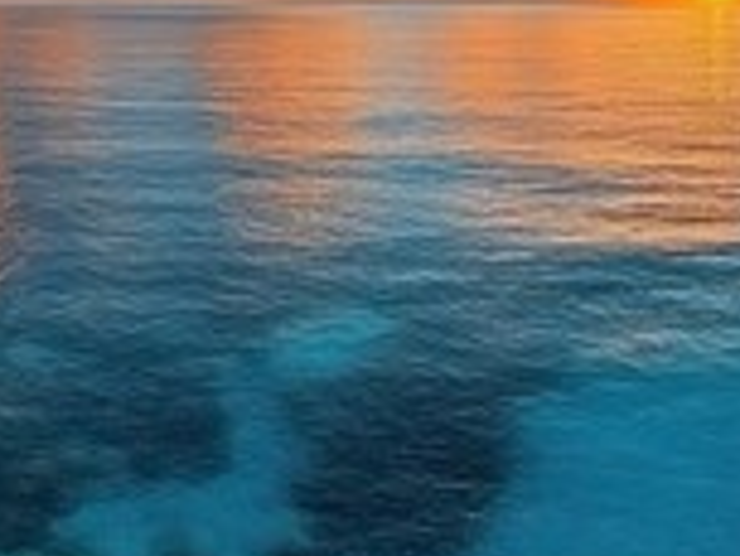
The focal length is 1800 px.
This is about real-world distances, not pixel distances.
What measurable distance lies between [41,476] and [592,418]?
12.5 metres

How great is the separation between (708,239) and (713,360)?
19900 millimetres

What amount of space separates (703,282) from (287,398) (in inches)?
719

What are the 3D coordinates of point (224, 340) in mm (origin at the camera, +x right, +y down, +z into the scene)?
(-3881, 1768, 54165)

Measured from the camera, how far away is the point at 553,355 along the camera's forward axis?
50446mm

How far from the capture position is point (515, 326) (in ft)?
179

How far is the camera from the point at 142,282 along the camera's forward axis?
6320 cm

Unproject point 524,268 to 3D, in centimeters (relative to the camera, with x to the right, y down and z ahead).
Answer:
(554, -34, 6374)

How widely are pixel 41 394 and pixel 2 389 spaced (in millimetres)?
1175

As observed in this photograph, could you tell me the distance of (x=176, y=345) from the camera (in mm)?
53696

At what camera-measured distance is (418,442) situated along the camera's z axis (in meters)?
43.0

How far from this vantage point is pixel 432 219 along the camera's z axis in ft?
249

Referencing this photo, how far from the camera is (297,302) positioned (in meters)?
59.0

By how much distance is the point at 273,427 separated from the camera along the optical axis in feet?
146

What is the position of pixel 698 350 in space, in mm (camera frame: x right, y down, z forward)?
(9310, 2083, 50421)

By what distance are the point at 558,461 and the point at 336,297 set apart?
1994 cm

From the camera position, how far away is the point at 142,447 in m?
43.3

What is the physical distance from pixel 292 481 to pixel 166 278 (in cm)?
2460
